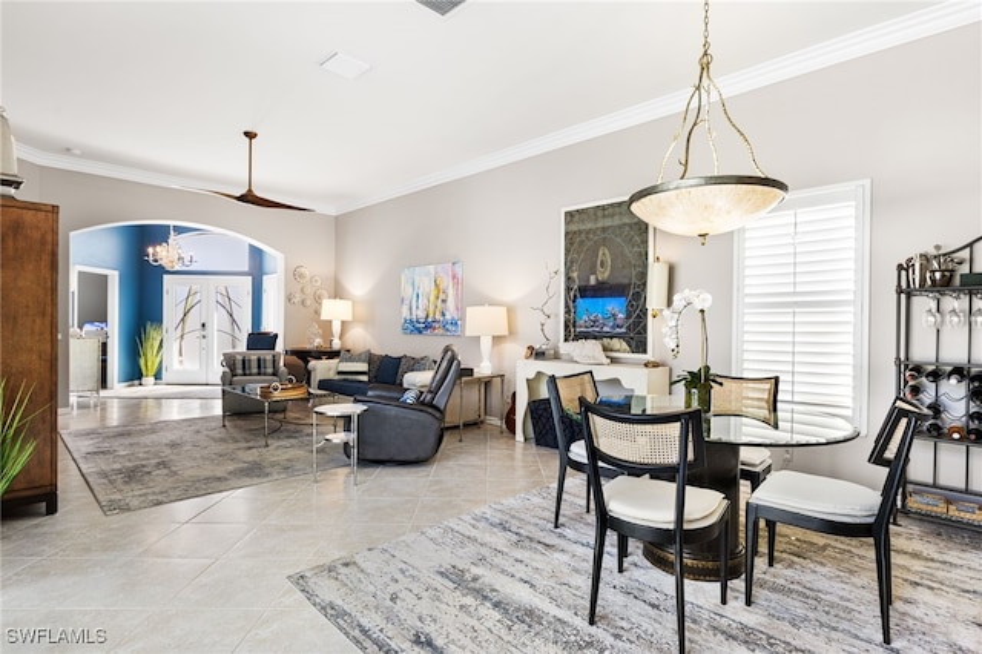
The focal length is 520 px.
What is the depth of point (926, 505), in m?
3.182
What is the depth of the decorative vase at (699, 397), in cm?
274.0
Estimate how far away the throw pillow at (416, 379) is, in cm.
574.6
